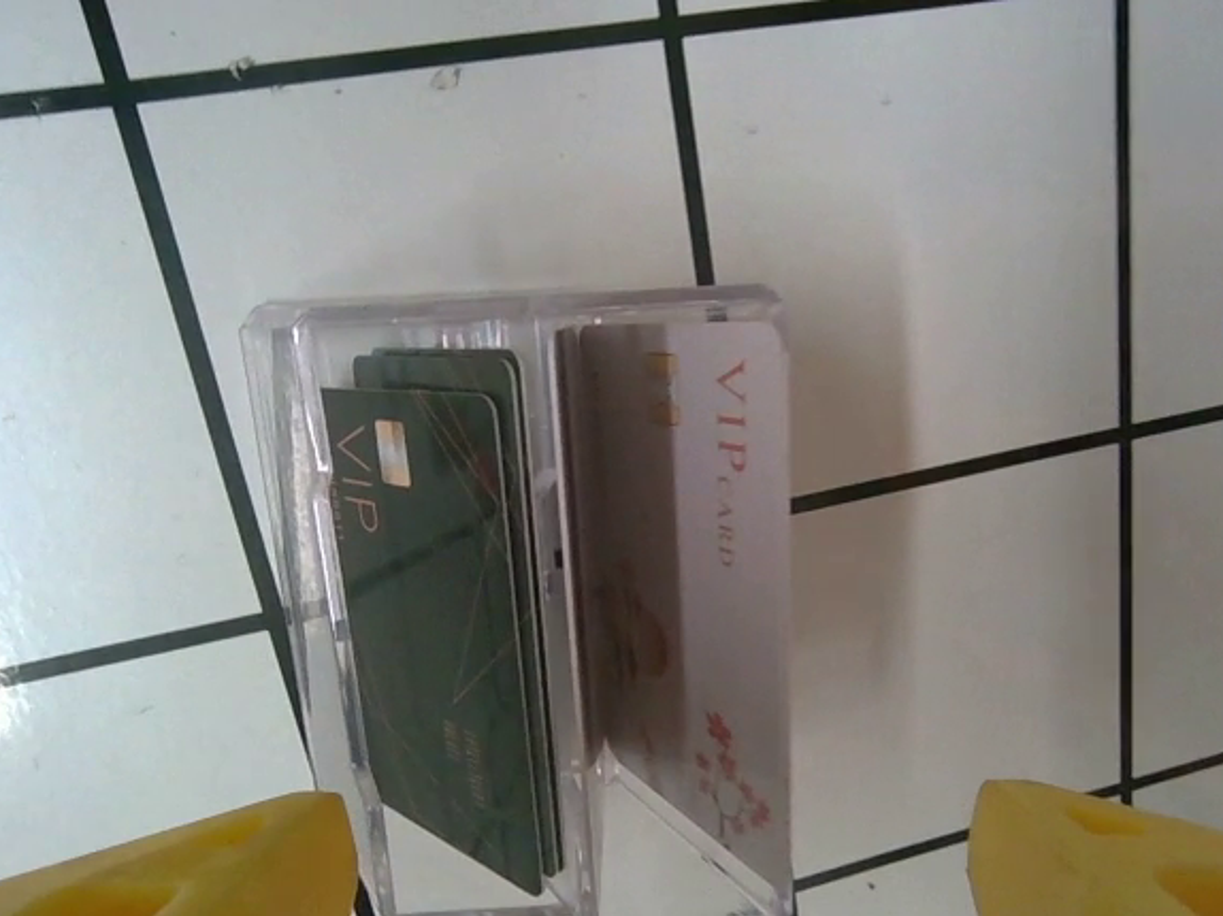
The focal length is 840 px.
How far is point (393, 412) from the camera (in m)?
0.14
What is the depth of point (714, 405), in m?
0.12
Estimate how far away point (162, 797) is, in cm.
17.6
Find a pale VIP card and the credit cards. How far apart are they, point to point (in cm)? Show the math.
Pale VIP card: at (674, 554), depth ≈ 14.0 cm
Credit cards: at (446, 642), depth ≈ 14.3 cm
Gap in the image plane ≈ 4.1 cm
Depth gap = 14.3 - 14.0 = 0.3 cm
Total distance = sqrt(gap in the image plane^2 + depth gap^2) = sqrt(4.1^2 + 0.3^2) = 4.1 cm
